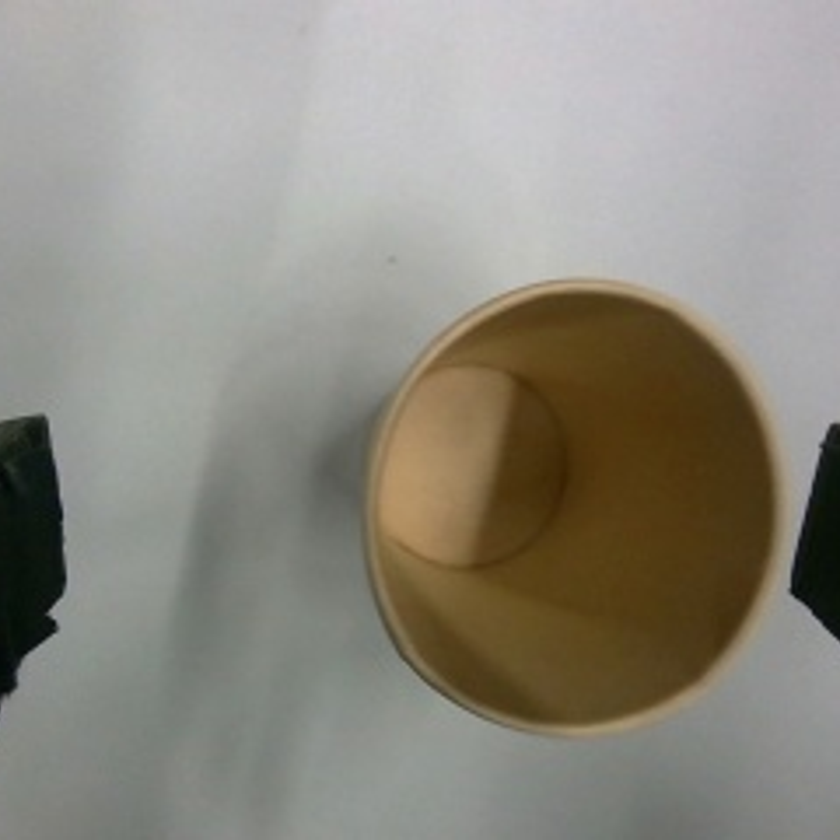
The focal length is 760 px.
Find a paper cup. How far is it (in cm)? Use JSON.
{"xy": [575, 474], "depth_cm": 19.6}
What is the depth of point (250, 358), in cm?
19.5
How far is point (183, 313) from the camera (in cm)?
19.3
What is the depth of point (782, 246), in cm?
21.1
